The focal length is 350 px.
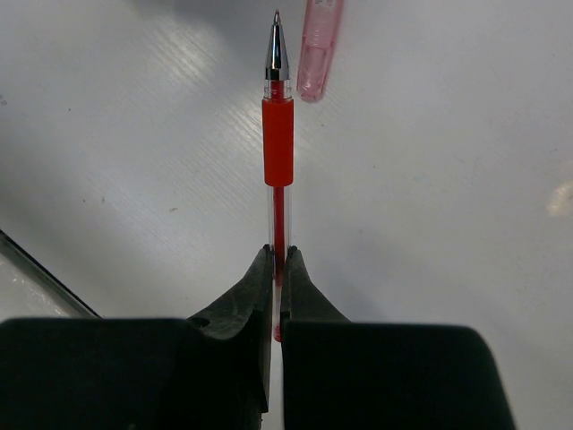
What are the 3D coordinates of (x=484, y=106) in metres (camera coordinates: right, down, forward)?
(0.147, -0.082, 0.270)

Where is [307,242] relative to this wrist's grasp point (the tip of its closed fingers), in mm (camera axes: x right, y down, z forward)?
(16, 5, 131)

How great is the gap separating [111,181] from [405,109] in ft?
0.787

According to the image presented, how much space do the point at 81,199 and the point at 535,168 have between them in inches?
14.25

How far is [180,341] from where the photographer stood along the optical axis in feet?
0.114

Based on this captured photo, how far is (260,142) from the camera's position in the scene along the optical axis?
27.7 centimetres

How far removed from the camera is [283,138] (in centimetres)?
12.1

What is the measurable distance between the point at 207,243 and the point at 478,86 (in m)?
0.245

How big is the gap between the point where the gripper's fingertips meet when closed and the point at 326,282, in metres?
0.141

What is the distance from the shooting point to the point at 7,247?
0.286 m

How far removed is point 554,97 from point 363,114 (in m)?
0.148

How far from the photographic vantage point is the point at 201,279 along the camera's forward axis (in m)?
0.284

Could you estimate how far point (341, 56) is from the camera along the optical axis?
0.271 metres

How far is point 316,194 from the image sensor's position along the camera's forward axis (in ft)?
0.911

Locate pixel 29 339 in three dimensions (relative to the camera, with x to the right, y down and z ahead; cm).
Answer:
(-2.5, 1.2, 3.3)

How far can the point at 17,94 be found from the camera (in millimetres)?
279

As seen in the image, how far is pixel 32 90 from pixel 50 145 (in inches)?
1.81

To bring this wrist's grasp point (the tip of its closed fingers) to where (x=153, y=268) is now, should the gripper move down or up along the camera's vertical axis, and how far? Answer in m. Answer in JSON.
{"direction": "down", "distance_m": 0.026}

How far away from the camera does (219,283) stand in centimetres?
28.4

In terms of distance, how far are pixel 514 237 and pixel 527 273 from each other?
0.101 feet

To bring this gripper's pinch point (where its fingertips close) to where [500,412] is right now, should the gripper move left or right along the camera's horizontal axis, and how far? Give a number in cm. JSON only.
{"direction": "right", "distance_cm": 2.3}

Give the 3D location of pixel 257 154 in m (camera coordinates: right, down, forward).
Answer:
(-0.029, -0.046, 0.277)
